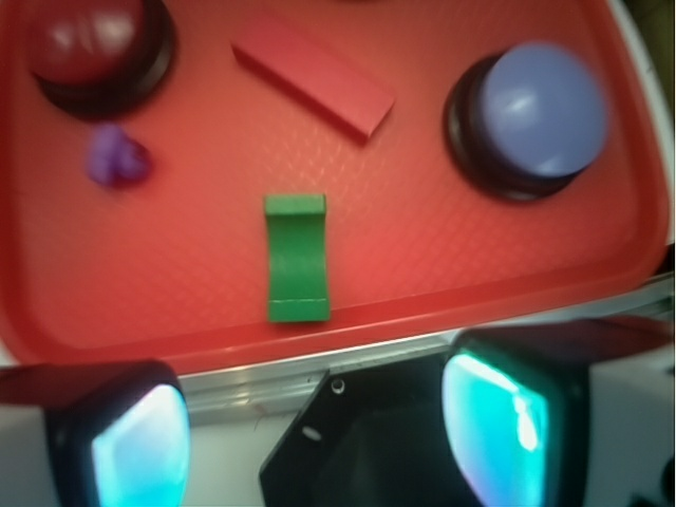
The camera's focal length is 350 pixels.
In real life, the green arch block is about 6.2 cm long.
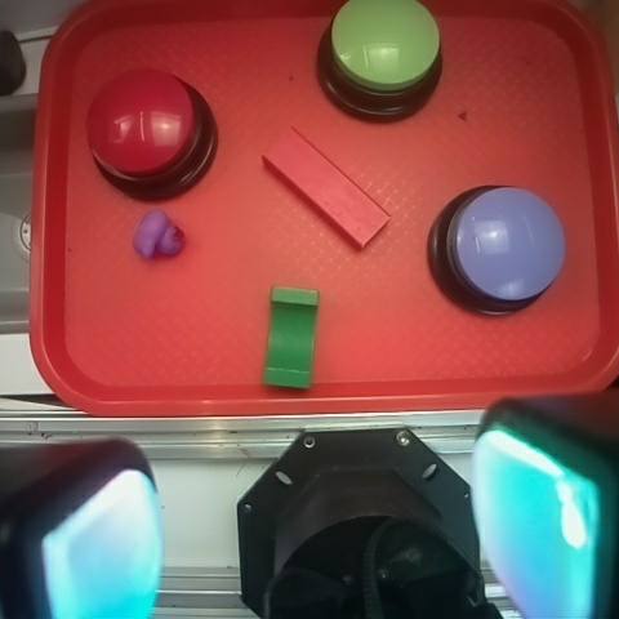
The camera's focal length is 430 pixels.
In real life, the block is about 6.1 cm long.
